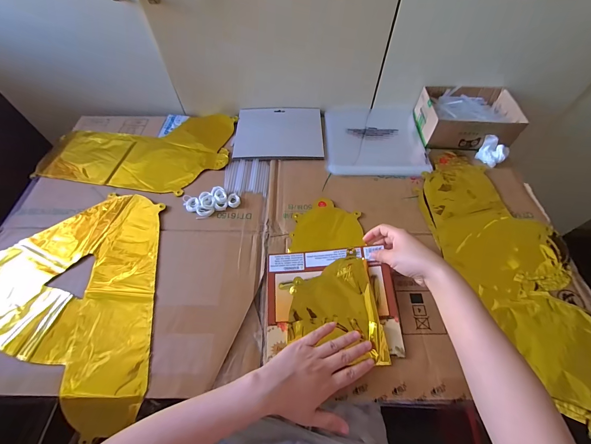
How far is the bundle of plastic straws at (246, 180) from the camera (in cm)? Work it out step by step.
Opposite edges: (224, 178), (269, 178)
Physical size ≈ 9.0 cm
Size in pixels = 269 − 224 = 45 px
Focal length ≈ 270 px
Depth = focal length × physical size ÷ size in pixels = 270 × 9.0 ÷ 45 = 54.0 cm
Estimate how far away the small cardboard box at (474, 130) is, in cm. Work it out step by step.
Opposite edges: (414, 119), (528, 119)
Physical size ≈ 24.7 cm
Size in pixels = 528 − 414 = 114 px
Depth = focal length × physical size ÷ size in pixels = 270 × 24.7 ÷ 114 = 58.5 cm
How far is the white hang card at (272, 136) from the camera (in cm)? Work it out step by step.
Opposite edges: (235, 132), (322, 132)
Physical size ≈ 19.6 cm
Size in pixels = 322 − 235 = 87 px
Depth = focal length × physical size ÷ size in pixels = 270 × 19.6 ÷ 87 = 60.8 cm
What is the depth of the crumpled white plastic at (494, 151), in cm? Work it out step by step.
Opposite edges: (497, 137), (483, 163)
Physical size ≈ 6.2 cm
Size in pixels = √((497 − 483)² + (163 − 137)²) = 30 px
Depth = focal length × physical size ÷ size in pixels = 270 × 6.2 ÷ 30 = 55.8 cm
